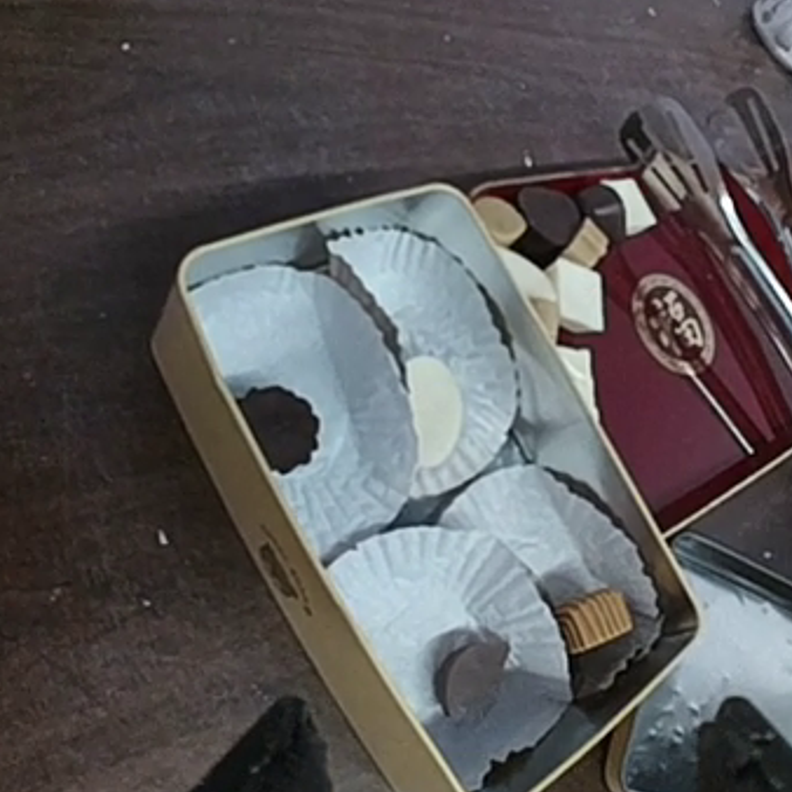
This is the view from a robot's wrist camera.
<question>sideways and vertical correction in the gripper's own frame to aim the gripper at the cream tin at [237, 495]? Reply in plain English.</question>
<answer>The alignment correction needed for the cream tin at [237, 495] in the gripper frame is 3.3 inches to the left and 2.1 inches down.</answer>
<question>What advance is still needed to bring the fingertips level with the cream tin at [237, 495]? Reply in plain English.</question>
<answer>The approach depth from the fingertips to the cream tin at [237, 495] is about 4.9 inches.</answer>
